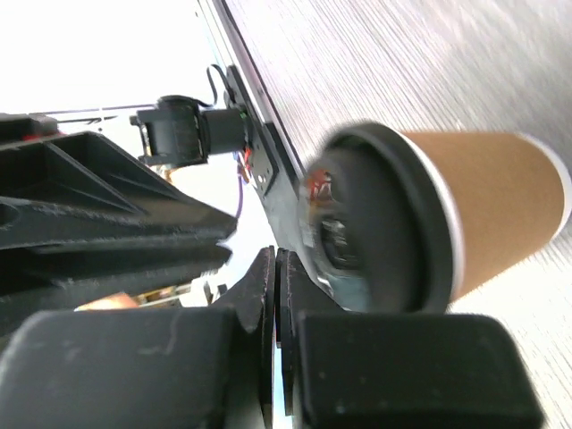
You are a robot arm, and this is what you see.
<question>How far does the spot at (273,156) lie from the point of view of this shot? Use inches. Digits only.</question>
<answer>17.4</answer>
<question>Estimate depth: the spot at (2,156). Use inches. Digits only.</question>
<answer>4.7</answer>
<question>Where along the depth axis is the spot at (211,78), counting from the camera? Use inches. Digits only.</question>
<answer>24.3</answer>
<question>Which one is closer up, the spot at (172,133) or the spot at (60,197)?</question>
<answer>spot at (60,197)</answer>
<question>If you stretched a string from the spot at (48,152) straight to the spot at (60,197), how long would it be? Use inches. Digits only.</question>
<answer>0.8</answer>
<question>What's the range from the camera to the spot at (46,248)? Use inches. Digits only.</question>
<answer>4.7</answer>
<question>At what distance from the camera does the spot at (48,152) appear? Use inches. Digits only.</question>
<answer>5.3</answer>
